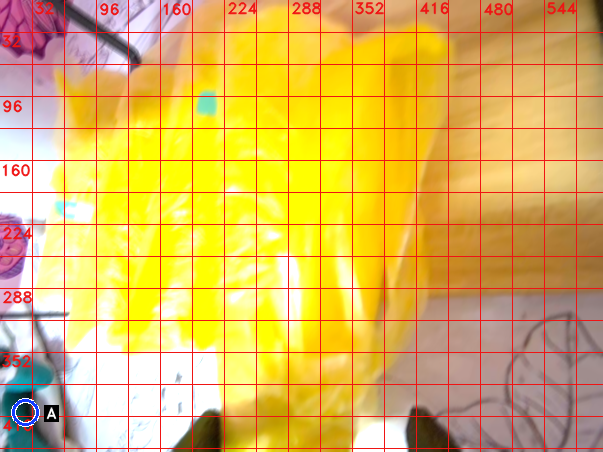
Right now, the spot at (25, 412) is 32.7 cm from the gripper tips.
